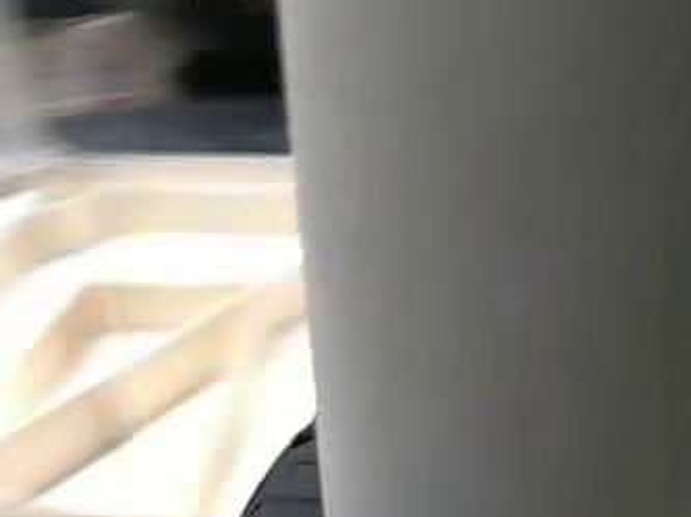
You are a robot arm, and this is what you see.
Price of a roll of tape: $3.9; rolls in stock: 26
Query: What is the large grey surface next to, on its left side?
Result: A bright white and tan area
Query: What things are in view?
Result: There is a large plain grey surface, a blurry bright area with tan bands, a dark area at the top left, and a dark ridged piece at the bottom edge.
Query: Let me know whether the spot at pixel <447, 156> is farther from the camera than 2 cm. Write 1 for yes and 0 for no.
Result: 1
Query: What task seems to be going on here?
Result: No clear task can be made out, because the view is blurry and mostly blocked.
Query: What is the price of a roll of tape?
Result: A roll of tape costs $3.9.
